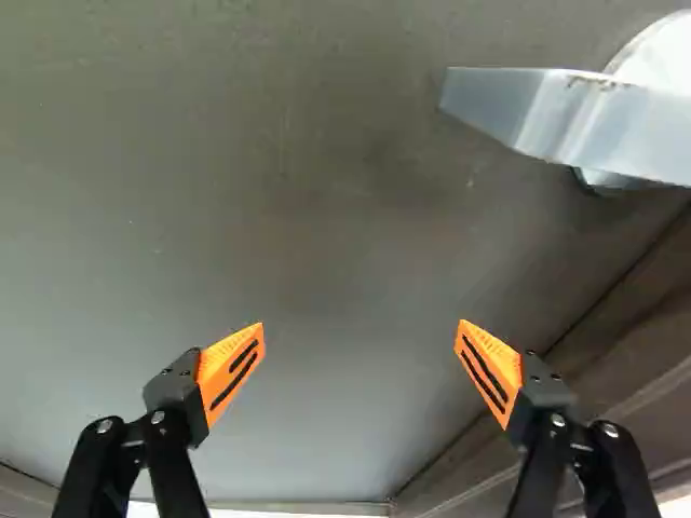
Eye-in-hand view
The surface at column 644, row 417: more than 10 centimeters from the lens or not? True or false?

True.

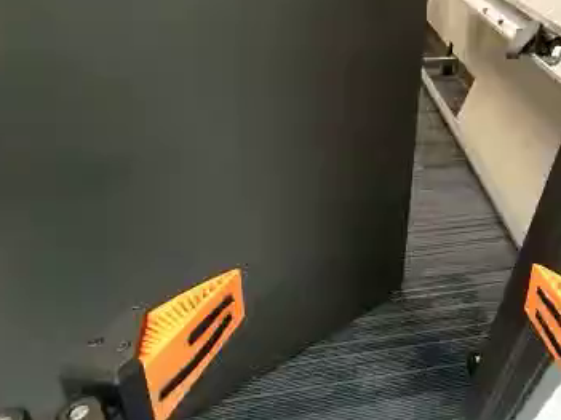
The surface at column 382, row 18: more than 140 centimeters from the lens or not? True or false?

False.

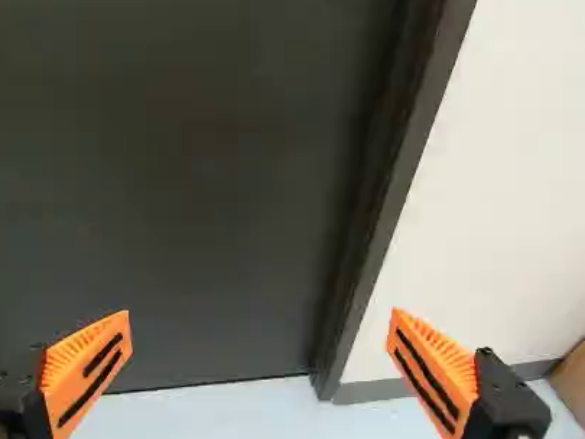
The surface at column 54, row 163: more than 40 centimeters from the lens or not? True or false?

True.

